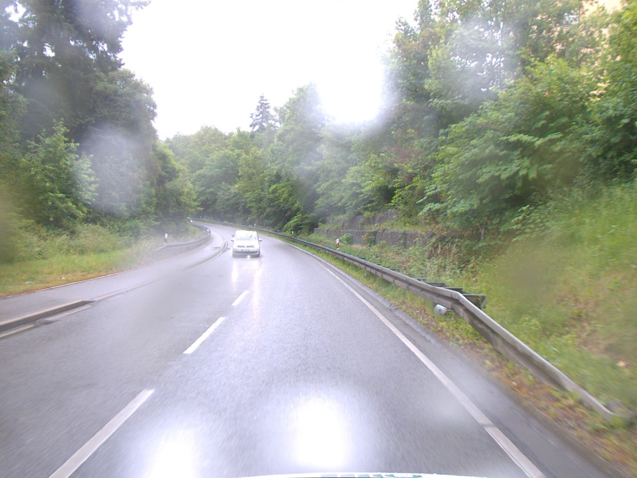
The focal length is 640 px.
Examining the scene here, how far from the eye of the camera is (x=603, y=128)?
14.0 metres

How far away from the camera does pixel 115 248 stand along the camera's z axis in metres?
35.2

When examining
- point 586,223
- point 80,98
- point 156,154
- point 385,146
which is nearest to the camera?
point 586,223

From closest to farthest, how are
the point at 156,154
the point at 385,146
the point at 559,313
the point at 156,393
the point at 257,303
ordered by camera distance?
the point at 156,393
the point at 559,313
the point at 257,303
the point at 385,146
the point at 156,154

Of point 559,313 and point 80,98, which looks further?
point 80,98

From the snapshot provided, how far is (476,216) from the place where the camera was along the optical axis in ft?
54.0

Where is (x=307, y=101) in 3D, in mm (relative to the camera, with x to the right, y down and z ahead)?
(-1215, -13995, 68740)

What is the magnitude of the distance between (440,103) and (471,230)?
7.45 metres

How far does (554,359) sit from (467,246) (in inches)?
421

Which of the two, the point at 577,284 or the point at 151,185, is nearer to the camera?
the point at 577,284

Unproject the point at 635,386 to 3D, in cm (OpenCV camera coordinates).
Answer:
(290, 129, 580)

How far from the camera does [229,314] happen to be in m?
13.2

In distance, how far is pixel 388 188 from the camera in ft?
109

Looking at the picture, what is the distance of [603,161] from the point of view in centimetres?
1394

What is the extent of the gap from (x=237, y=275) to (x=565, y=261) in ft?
55.2

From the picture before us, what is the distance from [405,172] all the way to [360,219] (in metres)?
12.8

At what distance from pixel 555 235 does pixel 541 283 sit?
147cm

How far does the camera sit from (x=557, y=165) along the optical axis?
16370 mm

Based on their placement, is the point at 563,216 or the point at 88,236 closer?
the point at 563,216

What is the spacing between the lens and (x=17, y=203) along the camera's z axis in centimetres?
3209

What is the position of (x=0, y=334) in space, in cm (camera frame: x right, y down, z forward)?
(-499, 142, 1025)

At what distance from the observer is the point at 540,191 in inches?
629

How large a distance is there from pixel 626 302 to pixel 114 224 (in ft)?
126
